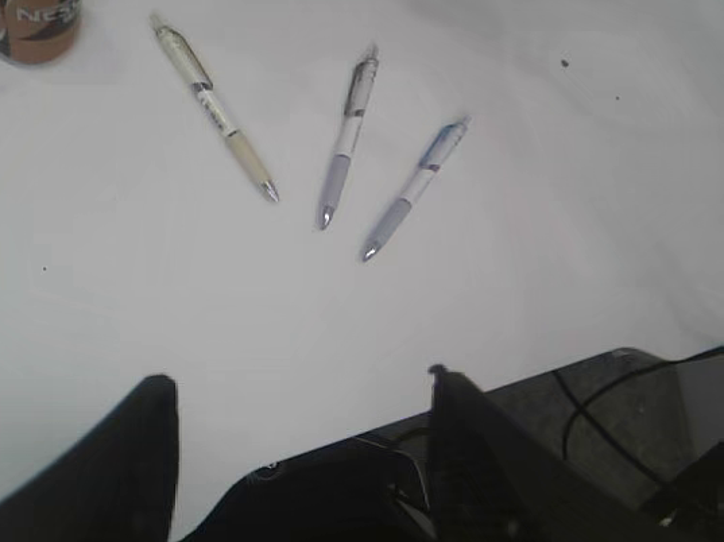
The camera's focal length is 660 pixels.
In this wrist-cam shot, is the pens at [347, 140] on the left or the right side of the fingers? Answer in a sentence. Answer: Relative to the end effector, the pens at [347, 140] falls on the right.
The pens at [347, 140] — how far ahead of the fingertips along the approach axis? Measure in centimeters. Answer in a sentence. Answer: The axial distance from the jaws to the pens at [347, 140] is 36.6 cm.
